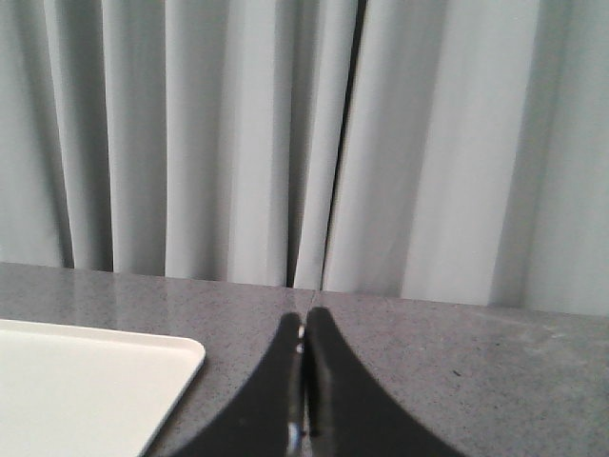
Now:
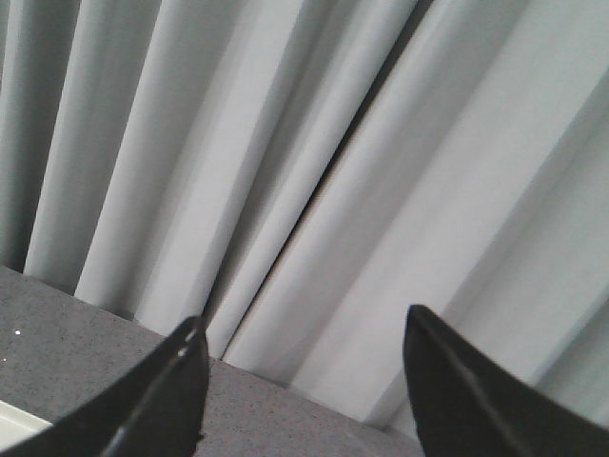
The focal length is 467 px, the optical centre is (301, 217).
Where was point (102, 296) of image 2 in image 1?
[191, 271]
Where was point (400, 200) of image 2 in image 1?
[432, 58]
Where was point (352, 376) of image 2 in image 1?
[457, 261]
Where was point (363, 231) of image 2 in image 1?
[410, 103]
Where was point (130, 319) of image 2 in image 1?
[223, 280]
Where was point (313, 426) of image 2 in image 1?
[436, 313]
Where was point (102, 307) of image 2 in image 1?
[193, 278]
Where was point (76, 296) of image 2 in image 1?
[167, 276]
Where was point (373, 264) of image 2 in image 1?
[432, 134]
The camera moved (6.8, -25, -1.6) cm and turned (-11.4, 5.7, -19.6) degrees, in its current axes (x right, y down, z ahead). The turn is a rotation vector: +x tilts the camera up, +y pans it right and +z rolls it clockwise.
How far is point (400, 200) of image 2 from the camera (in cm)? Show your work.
Same point in image 1: (432, 58)
Lens distortion: small
Corrected for the turn = (432, 58) rotated by (11.4, -5.7, 19.6) degrees = (456, 4)
Shift in y = 4 - 200 = -196 px
Pixels from centre = 4 - 217 = -213 px
Depth = (focal length * move down - pixels from centre * move ahead) / shift = (467 * (-25) - (-213) * (-1.6)) / (-196) = (-11675 - 340.8) / (-196) = -12015.8 / (-196) = 61.3 cm
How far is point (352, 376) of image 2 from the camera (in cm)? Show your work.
Same point in image 1: (457, 261)
Lens distortion: small
Corrected for the turn = (457, 261) rotated by (11.4, -5.7, 19.6) degrees = (399, 210)
Shift in y = 210 - 376 = -166 px
Pixels from centre = 210 - 217 = -7 px
Depth = (focal length * move down - pixels from centre * move ahead) / shift = (467 * (-25) - (-7) * (-1.6)) / (-166) = (-11675 - 11.2) / (-166) = -11686.2 / (-166) = 70.4 cm
